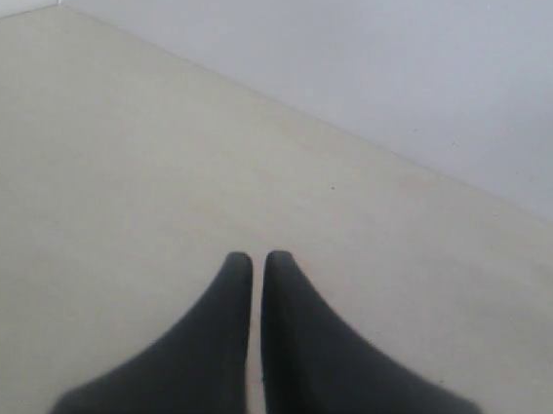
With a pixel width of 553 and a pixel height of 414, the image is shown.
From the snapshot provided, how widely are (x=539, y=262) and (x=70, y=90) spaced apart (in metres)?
0.566

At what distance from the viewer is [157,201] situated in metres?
0.425

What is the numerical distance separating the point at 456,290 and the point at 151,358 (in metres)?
0.450

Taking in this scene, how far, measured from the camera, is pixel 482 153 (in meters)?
0.647

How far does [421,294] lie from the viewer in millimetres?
449

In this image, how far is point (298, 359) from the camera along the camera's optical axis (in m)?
0.070

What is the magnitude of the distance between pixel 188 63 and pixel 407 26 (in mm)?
306

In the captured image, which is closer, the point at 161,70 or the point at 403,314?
the point at 403,314

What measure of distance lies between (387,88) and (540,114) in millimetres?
187

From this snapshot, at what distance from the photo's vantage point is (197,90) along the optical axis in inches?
24.66

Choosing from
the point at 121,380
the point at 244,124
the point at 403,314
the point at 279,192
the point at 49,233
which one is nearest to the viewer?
the point at 121,380

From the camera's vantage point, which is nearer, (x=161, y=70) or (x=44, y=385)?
(x=44, y=385)

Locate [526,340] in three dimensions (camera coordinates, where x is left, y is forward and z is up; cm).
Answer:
(-22.3, 44.9, -11.9)

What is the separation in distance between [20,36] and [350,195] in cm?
44.9

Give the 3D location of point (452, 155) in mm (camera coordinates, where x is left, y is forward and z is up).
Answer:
(-239, 660, 71)

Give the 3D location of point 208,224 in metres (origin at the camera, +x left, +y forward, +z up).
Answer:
(0.060, 0.424, -0.015)

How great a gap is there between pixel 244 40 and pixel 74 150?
304 millimetres

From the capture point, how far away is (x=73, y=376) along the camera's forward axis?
0.281m

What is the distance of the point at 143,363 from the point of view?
6.8 centimetres

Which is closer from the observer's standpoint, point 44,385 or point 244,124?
point 44,385

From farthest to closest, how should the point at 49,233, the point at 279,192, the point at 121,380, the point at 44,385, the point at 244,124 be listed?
the point at 244,124, the point at 279,192, the point at 49,233, the point at 44,385, the point at 121,380

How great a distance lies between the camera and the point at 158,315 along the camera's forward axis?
33.2 centimetres

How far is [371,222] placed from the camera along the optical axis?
51.7cm
